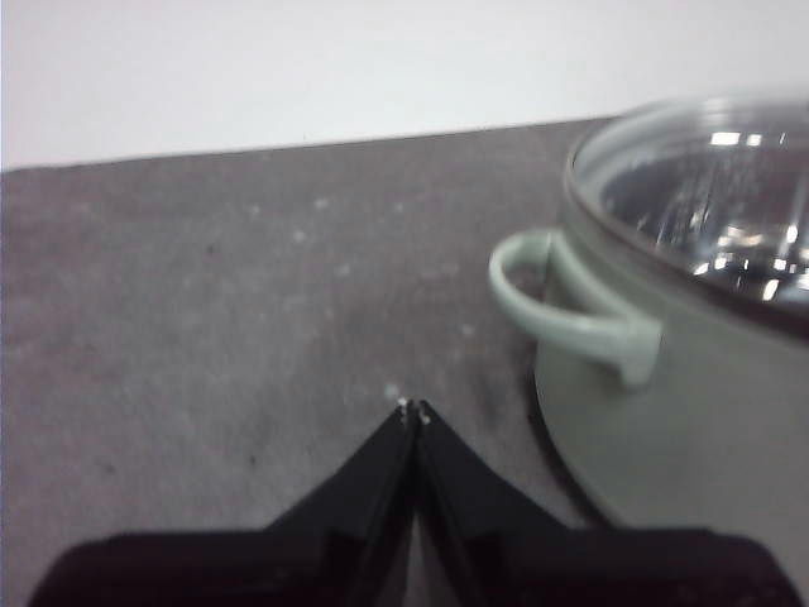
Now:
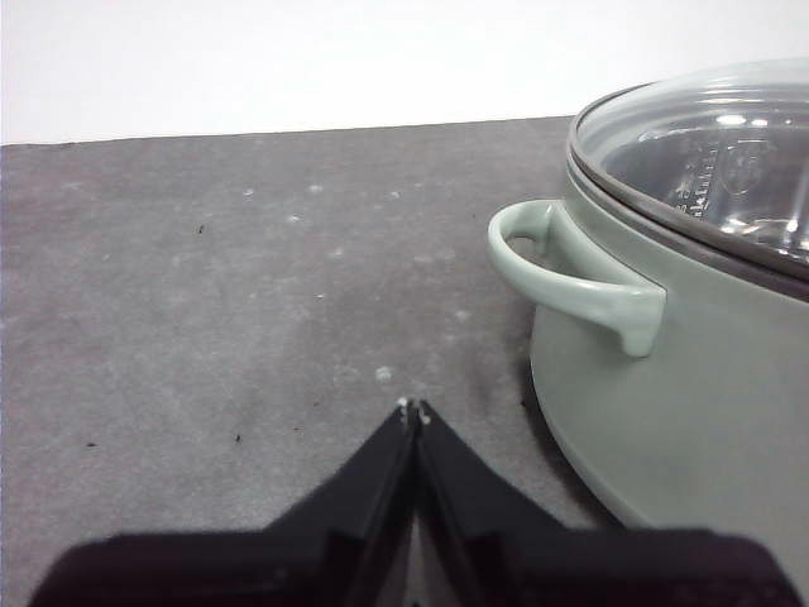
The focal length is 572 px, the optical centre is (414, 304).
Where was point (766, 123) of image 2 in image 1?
[761, 142]
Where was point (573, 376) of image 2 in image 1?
[575, 400]
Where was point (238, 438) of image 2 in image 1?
[252, 459]
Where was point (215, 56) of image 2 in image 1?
[218, 74]
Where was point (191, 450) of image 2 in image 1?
[208, 474]
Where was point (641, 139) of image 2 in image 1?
[636, 166]
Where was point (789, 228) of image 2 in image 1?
[788, 237]
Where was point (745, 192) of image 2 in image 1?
[743, 204]
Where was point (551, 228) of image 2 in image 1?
[550, 259]
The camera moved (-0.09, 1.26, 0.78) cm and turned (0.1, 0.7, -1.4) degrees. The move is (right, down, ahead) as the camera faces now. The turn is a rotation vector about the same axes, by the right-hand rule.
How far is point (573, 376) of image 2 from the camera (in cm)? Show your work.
Same point in image 1: (575, 400)
Lens distortion: small
With the camera's turn undone = (575, 400) rotated by (-0.1, -0.7, 1.4) degrees = (565, 405)
Parallax in y = 405 - 376 = 29 px
Pixels from centre = 405 - 304 = 101 px
Depth = (focal length × move down - pixels from centre × move ahead) / parallax = (572 × 1.26 - 101 × 0.78) / 29 = (720.72 - 78.78) / 29 = 641.94 / 29 = 22.1 cm
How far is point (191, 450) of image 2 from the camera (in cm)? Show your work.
Same point in image 1: (208, 474)
Lens distortion: small
With the camera's turn undone = (208, 474) rotated by (-0.1, -0.7, 1.4) degrees = (196, 471)
Parallax in y = 471 - 450 = 21 px
Pixels from centre = 471 - 304 = 167 px
Depth = (focal length × move down - pixels from centre × move ahead) / parallax = (572 × 1.26 - 167 × 0.78) / 21 = (720.72 - 130.26) / 21 = 590.46 / 21 = 28.1 cm
